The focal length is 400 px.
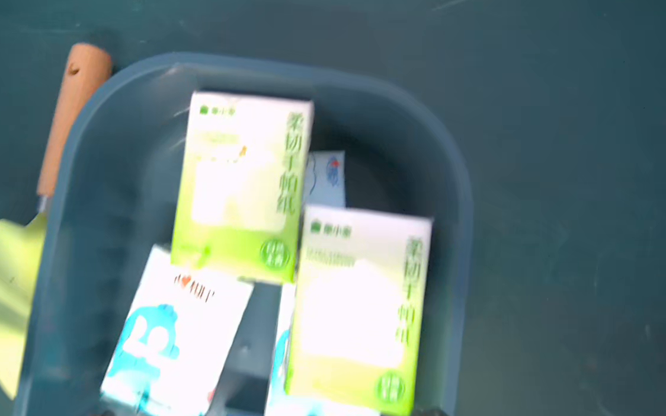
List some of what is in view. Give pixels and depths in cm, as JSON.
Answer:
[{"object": "blue packs", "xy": [175, 336], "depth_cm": 17.6}]

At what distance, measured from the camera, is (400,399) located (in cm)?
16.6

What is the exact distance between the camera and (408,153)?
0.196 meters

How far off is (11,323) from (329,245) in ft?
0.593

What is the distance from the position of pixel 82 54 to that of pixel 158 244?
101 mm

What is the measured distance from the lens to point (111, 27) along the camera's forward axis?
0.219 meters

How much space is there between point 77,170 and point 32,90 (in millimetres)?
110

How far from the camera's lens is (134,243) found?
7.71 inches

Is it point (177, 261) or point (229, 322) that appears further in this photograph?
point (229, 322)

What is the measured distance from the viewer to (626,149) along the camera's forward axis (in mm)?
248

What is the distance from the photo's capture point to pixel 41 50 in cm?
21.1

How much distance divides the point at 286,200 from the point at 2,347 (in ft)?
0.588

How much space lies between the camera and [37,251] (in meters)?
0.191

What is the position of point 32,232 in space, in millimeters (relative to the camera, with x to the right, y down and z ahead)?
(-166, 12, 191)

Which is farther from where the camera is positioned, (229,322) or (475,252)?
(475,252)

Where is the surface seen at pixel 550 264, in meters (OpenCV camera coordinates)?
(0.110, 0.028, 0.236)

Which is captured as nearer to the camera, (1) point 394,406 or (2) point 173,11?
(1) point 394,406

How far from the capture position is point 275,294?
21.4 centimetres
